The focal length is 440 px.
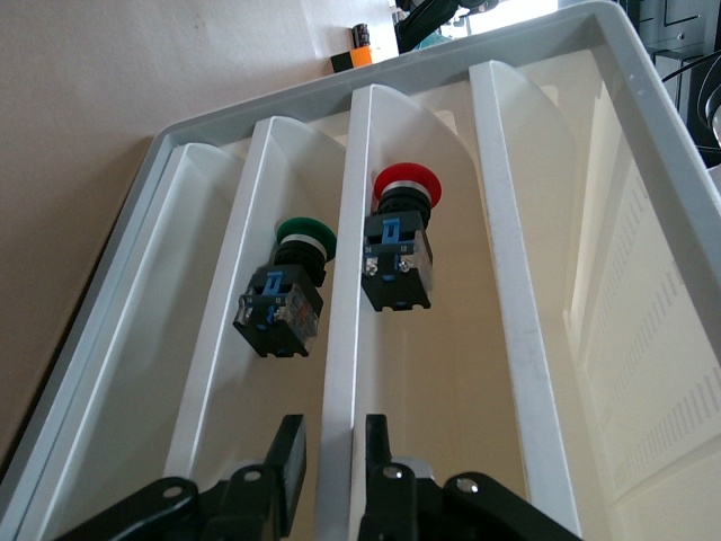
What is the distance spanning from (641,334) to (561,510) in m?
0.17

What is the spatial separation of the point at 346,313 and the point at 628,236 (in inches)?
6.74

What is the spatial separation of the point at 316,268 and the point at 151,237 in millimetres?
98

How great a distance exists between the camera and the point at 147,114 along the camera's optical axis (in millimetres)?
296

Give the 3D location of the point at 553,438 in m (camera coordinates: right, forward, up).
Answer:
(0.059, 0.134, -0.051)

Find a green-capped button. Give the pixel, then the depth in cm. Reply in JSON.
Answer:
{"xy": [287, 295], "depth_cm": 21.4}

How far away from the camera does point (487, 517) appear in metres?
0.10

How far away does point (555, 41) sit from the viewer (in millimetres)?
231

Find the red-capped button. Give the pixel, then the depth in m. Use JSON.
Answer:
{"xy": [397, 241], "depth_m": 0.196}

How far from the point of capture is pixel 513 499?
0.339 feet

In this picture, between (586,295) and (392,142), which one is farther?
(586,295)

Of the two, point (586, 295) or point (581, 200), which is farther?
point (586, 295)

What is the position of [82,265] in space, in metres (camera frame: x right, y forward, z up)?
(-0.154, 0.237, 0.005)

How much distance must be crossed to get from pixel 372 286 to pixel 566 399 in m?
0.32

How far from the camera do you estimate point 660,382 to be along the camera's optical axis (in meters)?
0.23

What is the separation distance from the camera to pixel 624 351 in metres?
0.29

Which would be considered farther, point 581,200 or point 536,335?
point 581,200

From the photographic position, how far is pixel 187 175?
0.932 ft

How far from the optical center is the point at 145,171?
0.905 ft
